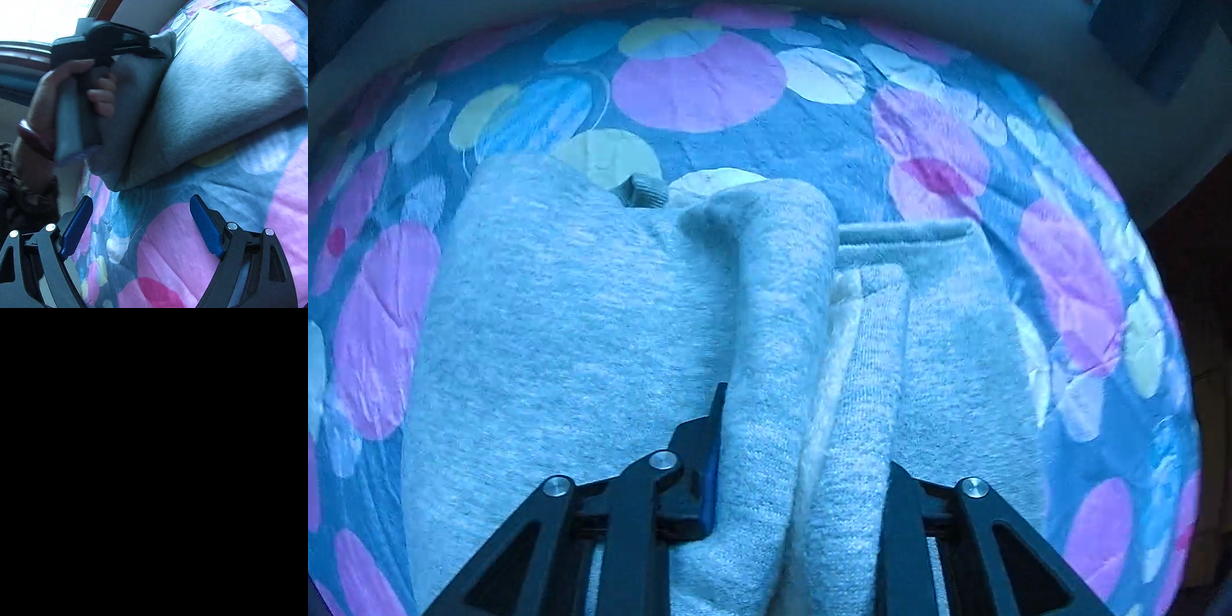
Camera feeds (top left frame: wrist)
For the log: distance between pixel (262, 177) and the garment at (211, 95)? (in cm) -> 8.4 cm
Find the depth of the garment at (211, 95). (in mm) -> 121 mm
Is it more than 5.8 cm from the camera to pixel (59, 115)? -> yes
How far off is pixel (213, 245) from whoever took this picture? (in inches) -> 2.6 in
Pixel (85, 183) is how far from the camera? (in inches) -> 29.7 in
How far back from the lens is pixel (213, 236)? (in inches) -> 2.7 in
